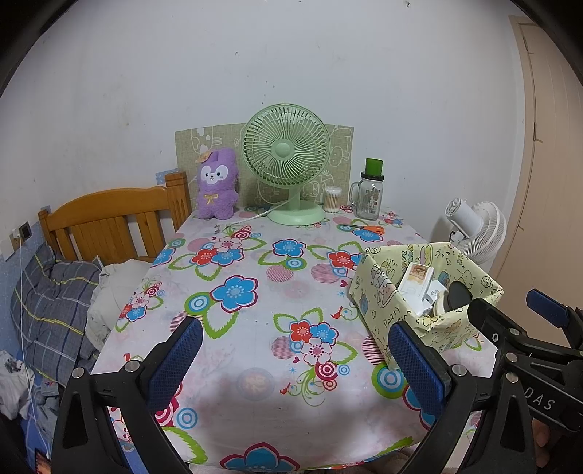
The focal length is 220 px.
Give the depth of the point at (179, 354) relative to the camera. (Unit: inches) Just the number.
3
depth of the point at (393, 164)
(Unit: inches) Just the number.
28
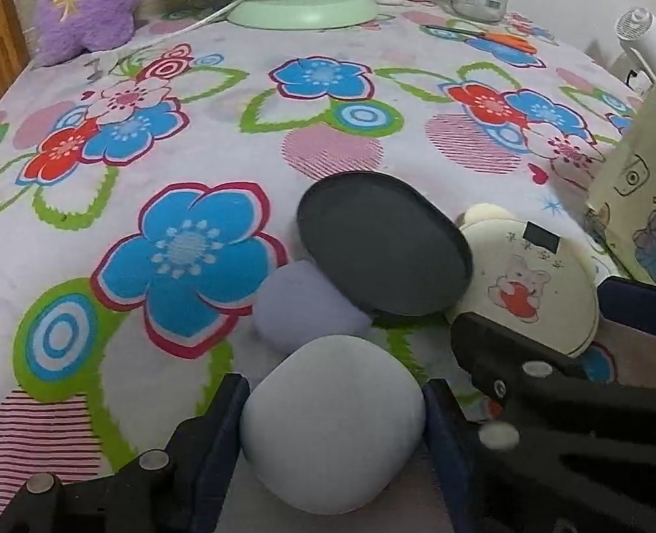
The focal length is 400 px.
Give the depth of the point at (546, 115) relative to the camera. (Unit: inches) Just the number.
10
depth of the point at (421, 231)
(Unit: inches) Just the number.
6
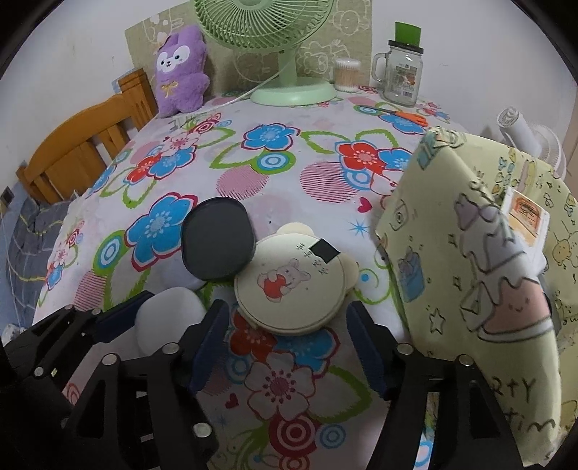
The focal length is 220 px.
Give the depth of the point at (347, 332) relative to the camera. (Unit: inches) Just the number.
5
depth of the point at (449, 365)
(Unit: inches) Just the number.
2
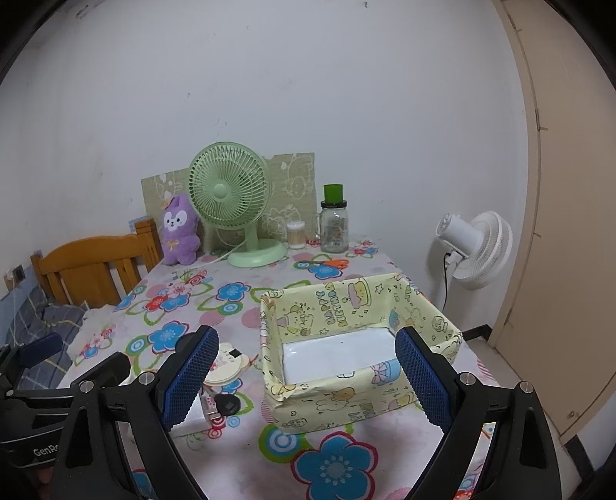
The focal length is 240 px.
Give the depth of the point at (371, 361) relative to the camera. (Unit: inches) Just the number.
11
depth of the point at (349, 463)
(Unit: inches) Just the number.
7
